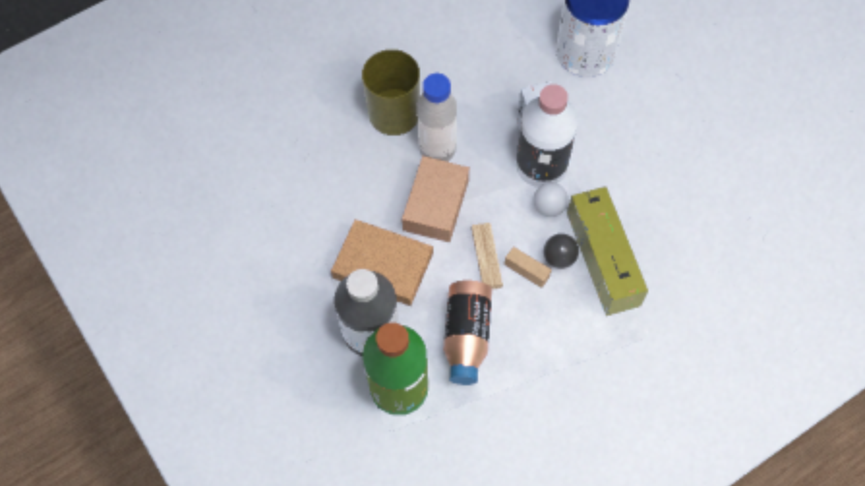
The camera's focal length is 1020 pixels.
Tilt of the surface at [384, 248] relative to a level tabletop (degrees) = 0 deg
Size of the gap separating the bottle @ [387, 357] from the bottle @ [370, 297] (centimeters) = 1 cm
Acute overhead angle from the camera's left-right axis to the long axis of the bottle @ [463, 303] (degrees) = 85 deg
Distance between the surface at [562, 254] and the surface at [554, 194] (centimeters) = 7 cm
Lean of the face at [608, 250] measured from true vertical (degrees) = 90 deg
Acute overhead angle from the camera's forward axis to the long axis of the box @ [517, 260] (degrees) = 54 deg
